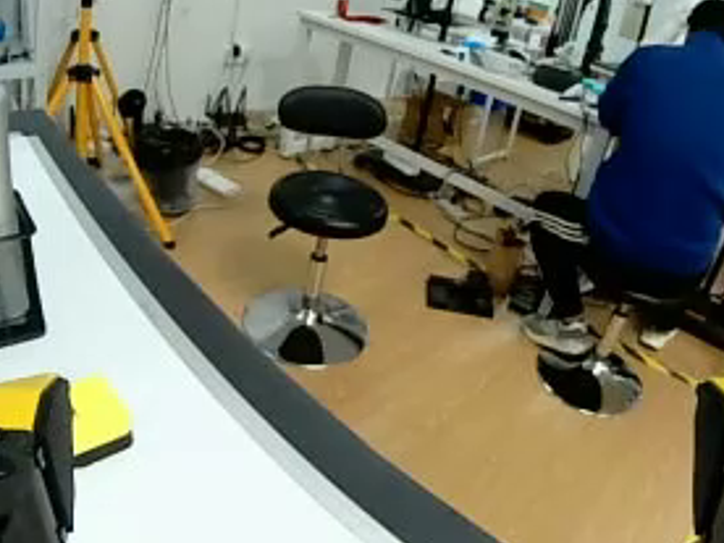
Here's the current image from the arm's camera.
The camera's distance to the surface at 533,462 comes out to 139 centimeters.
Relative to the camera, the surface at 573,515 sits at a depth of 124 centimeters.
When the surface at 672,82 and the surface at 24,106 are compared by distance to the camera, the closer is the surface at 672,82.
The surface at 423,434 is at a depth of 144 centimeters.
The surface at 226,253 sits 198 centimeters from the camera.
